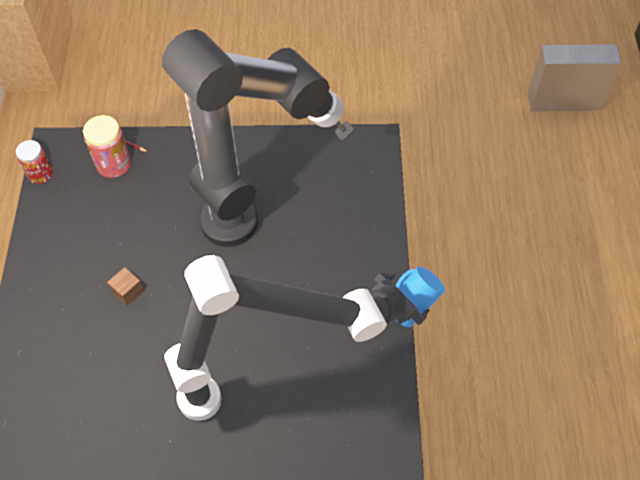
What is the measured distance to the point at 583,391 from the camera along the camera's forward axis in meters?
2.757

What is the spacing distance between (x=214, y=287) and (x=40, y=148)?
85.9 centimetres

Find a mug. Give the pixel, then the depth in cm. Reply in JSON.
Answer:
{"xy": [420, 289], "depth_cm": 176.3}

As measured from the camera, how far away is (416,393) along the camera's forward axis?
5.852 feet

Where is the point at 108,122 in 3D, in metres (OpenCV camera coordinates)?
(-0.501, -0.278, 1.988)

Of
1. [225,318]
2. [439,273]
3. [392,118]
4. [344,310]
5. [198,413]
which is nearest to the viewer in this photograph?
[344,310]

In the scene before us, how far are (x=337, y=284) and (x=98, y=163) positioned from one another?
653mm

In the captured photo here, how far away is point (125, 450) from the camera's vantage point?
1727mm

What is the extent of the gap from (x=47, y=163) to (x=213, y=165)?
0.537m

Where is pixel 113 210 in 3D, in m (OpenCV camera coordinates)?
(-0.500, -0.071, 2.030)

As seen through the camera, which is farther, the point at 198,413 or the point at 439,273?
the point at 439,273

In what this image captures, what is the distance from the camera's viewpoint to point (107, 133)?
1971 millimetres

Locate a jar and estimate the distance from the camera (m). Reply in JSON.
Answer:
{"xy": [34, 162], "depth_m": 2.002}

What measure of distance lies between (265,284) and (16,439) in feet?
2.294

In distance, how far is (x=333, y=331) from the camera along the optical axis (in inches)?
73.22

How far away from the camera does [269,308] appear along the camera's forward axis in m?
1.451

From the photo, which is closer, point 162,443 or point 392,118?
point 162,443

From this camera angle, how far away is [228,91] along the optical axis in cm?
155.6

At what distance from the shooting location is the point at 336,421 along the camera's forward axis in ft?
5.755
